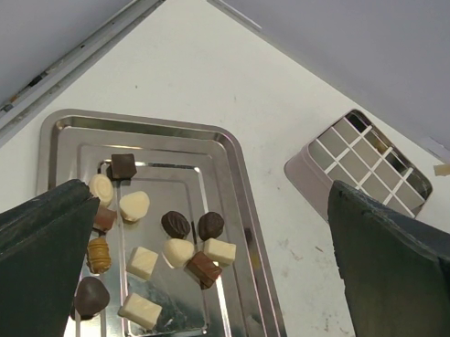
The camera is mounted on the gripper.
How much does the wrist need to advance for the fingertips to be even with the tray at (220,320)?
Approx. 3.7 centimeters.

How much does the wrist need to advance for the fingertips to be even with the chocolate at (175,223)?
Approx. 12.9 centimeters.

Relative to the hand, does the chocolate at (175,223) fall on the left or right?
Hmm, left.

